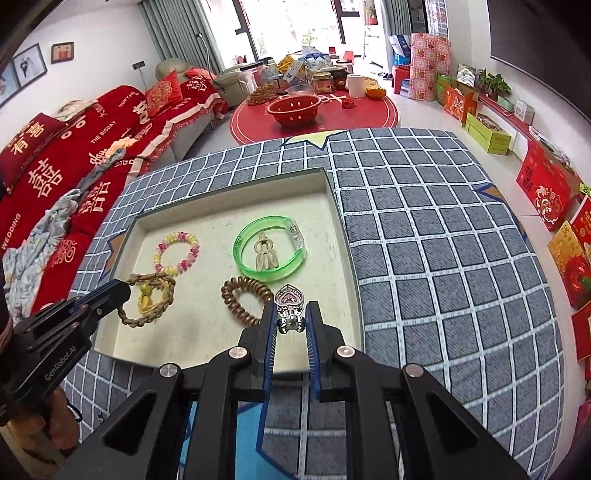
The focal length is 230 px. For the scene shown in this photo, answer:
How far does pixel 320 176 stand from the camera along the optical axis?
0.842 feet

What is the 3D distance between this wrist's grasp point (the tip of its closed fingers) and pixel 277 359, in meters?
0.07

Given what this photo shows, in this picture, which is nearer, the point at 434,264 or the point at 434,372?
the point at 434,372

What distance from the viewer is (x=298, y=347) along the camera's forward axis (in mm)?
176

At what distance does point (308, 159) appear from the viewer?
0.33 meters

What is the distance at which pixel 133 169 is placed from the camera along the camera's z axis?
0.93 m

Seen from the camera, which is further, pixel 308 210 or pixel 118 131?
pixel 118 131

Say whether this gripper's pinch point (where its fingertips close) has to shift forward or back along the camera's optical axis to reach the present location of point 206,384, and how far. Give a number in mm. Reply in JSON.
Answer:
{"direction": "back", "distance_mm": 72}

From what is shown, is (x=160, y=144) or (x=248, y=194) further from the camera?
(x=160, y=144)

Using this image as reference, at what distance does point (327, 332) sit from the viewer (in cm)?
9.0

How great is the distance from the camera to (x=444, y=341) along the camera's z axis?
0.15 m

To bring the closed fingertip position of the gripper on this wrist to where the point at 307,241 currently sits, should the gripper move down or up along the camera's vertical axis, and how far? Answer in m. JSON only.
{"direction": "up", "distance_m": 0.048}

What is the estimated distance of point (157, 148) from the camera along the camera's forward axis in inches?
42.43

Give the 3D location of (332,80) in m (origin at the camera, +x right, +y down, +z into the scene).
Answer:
(0.195, -0.769, 0.792)

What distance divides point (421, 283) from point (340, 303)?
0.261 feet

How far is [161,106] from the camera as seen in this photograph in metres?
1.50

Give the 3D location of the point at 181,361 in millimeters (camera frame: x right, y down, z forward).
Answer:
(-104, 106, 184)

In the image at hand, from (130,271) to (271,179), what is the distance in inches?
9.31

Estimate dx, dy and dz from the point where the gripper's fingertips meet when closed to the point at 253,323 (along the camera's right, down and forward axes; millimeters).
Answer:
(-32, 24, 57)

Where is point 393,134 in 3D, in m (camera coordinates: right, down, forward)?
(0.182, -0.207, 0.328)

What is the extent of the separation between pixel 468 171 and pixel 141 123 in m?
2.25

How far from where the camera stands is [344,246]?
0.20 metres

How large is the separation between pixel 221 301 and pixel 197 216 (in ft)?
0.46

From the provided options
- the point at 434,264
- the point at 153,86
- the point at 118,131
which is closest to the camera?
the point at 434,264

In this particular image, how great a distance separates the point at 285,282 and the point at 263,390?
5.97 inches

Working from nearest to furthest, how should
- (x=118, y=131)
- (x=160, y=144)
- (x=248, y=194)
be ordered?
(x=248, y=194)
(x=160, y=144)
(x=118, y=131)

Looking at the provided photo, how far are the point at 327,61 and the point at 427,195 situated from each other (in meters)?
1.15
